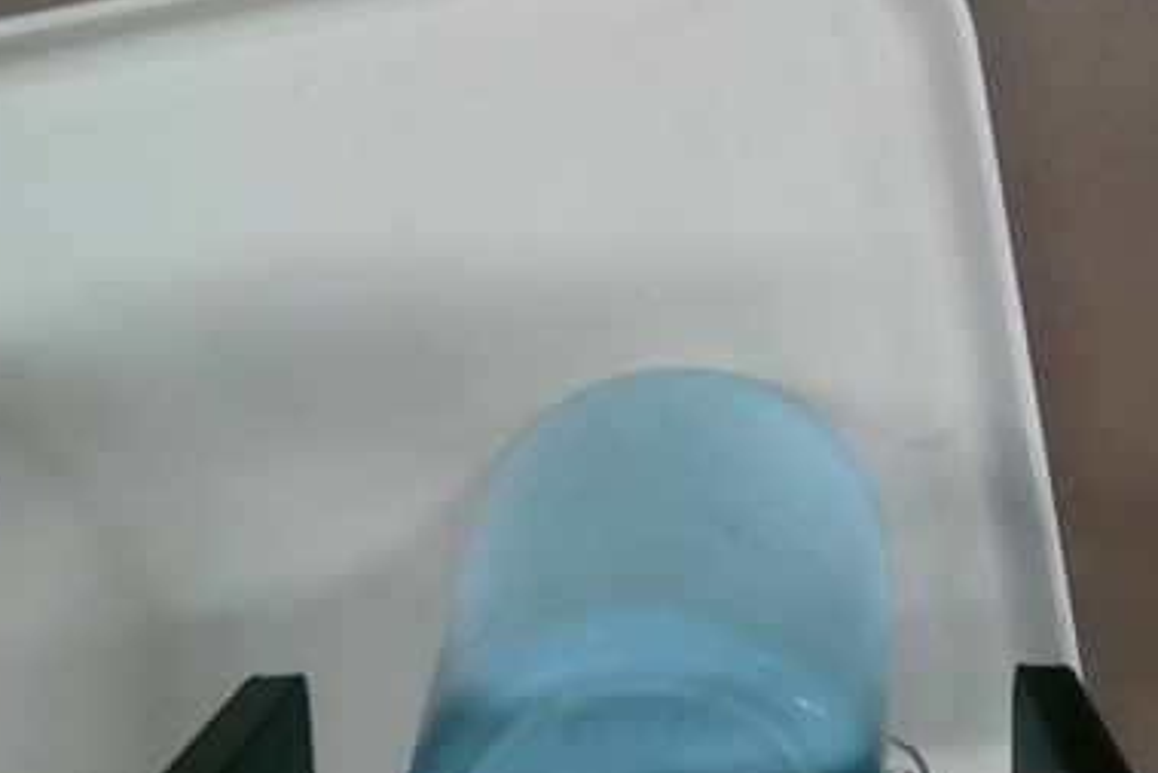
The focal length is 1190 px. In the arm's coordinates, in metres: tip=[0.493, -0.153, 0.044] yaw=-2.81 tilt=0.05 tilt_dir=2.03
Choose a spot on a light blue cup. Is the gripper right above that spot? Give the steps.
Light blue cup: at (649, 759)
Spot straight below the gripper: (668, 693)
Error right in the image ≈ 0.001 m
Error up in the image ≈ 0.012 m, ignoring height (the point only appears below the landing spot because of the viewpoint)
Image right, in the arm's axes = (cos(yaw), sin(yaw)) = (cos(-2.81), sin(-2.81)) = (-0.946, -0.326)
Image up, in the arm's axes = (-sin(yaw), cos(yaw)) = (0.326, -0.946)
Move = error right × image right + error up × image up = 0.001 × (-0.946, -0.326) + 0.012 × (0.326, -0.946) = (0.003, -0.012) m
Goal = tip + move = (0.493, -0.153) + (0.003, -0.012) = (0.496, -0.165) m
Distance to move = √(0.003² + (-0.012)²) = 0.012 m
Lined up (within 0.02 m)? 0.012 < 0.02, so yes
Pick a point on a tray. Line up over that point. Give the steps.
Tray: at (172, 300)
Spot straight below the gripper: (668, 693)
Error right in the image ≈ -0.088 m
Error up in the image ≈ 0.047 m
Image right, in the arm's axes = (cos(yaw), sin(yaw)) = (cos(-2.81), sin(-2.81)) = (-0.946, -0.326)
Image up, in the arm's axes = (-sin(yaw), cos(yaw)) = (0.326, -0.946)
Move = error right × image right + error up × image up = -0.088 × (-0.946, -0.326) + 0.047 × (0.326, -0.946) = (0.099, -0.016) m
Goal = tip + move = (0.493, -0.153) + (0.099, -0.016) = (0.592, -0.169) m
Distance to move = √(0.099² + (-0.016)²) = 0.100 m
Lined up to begin with (within 0.02 m)? 0.100 ≥ 0.02, so no
